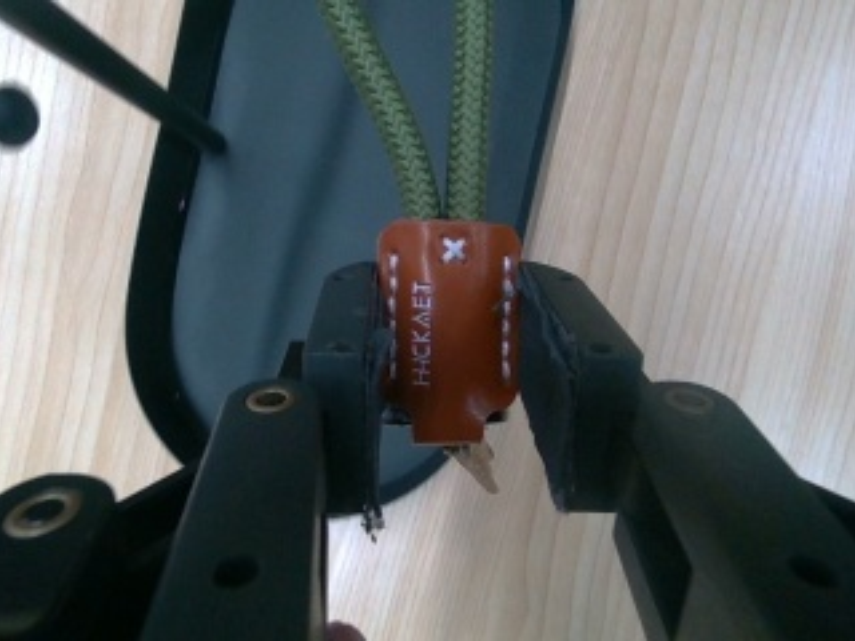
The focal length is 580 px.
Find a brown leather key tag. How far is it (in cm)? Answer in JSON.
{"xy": [447, 260], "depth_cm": 10.4}
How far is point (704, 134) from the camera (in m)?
0.247
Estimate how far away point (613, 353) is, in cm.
7.9
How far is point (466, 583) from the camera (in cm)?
26.1
